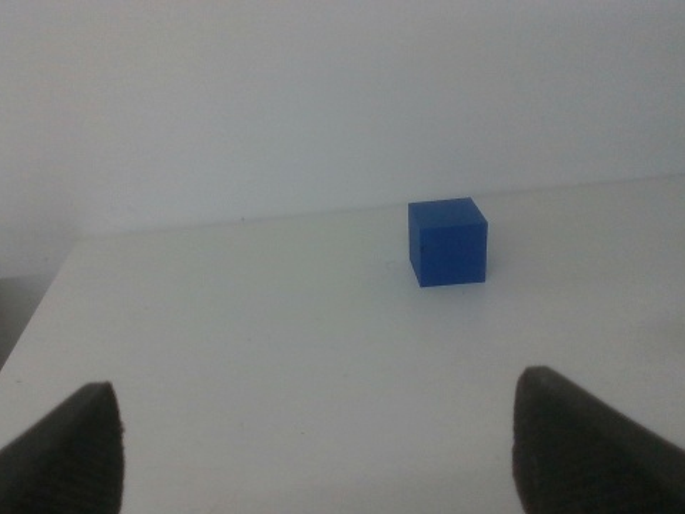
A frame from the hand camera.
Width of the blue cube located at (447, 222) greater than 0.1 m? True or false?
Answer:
false
